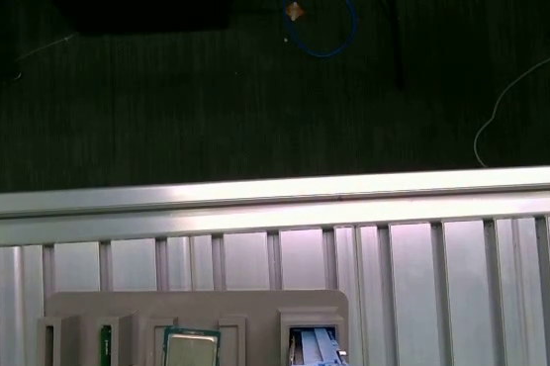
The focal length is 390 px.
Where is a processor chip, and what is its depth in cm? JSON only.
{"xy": [190, 350], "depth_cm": 25.8}
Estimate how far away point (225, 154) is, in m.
1.099
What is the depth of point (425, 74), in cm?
114.3
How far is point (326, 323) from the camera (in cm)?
24.3
